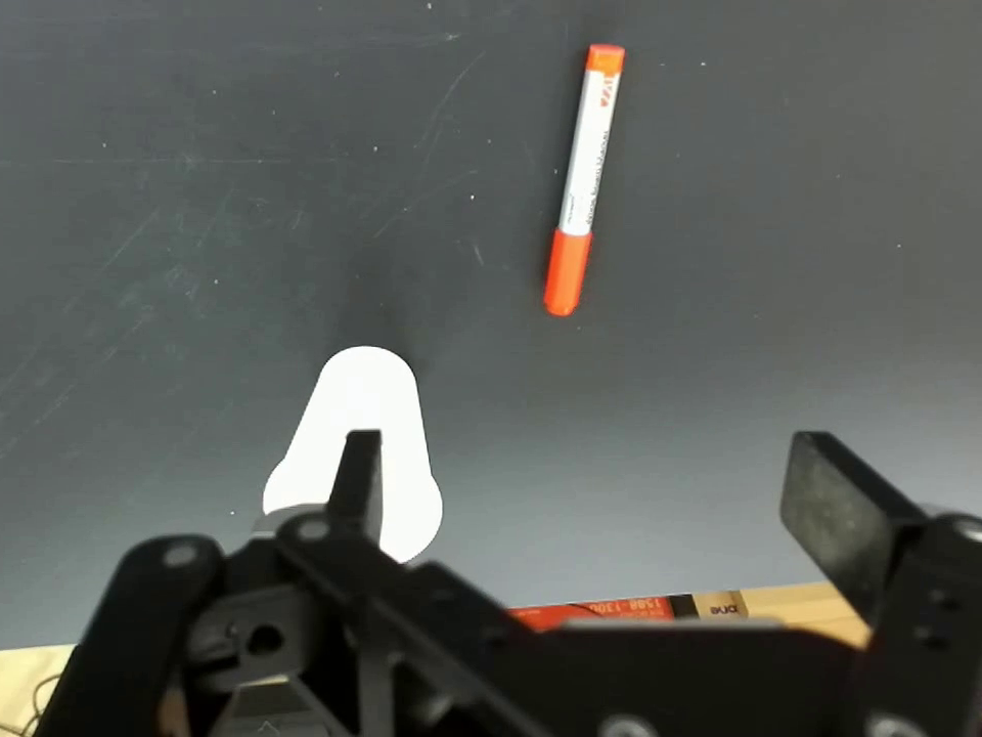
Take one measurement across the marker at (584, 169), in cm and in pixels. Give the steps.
True span ≈ 14.2 cm
Opposite edges: (558, 315), (607, 46)
Span in pixels = √((607 − 558)² + (315 − 46)²) = 273 px
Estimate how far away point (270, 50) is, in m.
0.36
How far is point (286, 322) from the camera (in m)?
0.44
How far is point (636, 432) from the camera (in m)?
0.49
